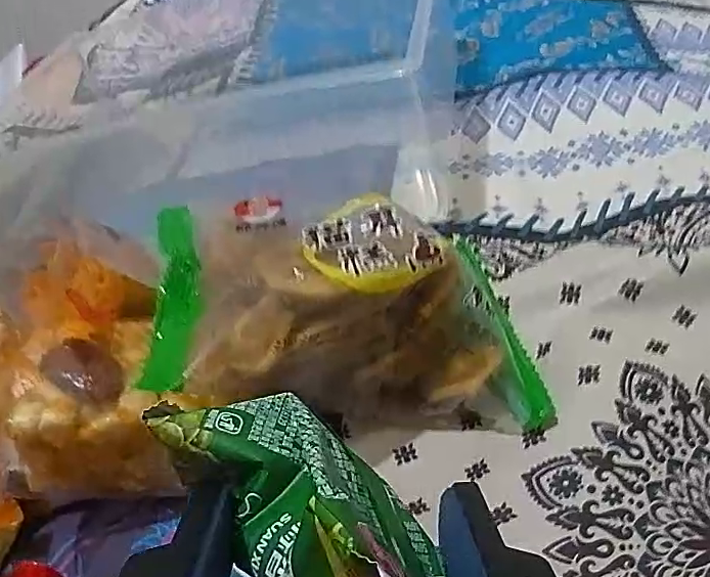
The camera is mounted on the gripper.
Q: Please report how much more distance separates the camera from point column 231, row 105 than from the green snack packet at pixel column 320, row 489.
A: roughly 114 millimetres
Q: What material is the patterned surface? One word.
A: Fabric
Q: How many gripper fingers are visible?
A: Two gripper fingers
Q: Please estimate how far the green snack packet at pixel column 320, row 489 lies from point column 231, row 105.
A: roughly 156 millimetres
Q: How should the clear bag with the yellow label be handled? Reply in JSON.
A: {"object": "clear bag with yellow label", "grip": "pinch a sealed edge", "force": "gentle", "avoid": "squeezing the contents"}
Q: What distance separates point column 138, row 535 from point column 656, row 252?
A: roughly 173 millimetres
